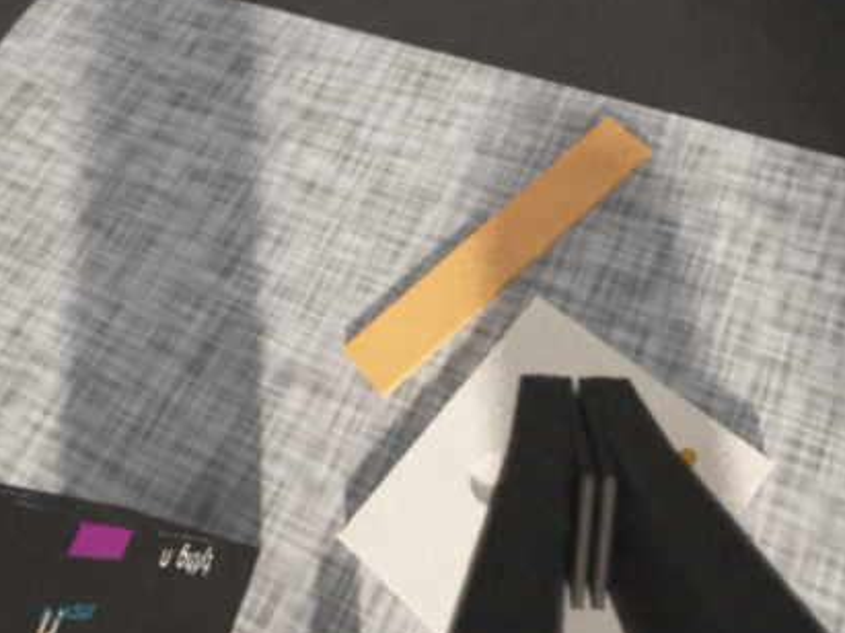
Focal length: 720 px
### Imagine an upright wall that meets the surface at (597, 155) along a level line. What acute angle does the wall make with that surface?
approx. 90°

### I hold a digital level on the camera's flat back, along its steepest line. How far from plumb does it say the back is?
approx. 66°

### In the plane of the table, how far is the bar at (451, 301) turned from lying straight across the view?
approx. 40°

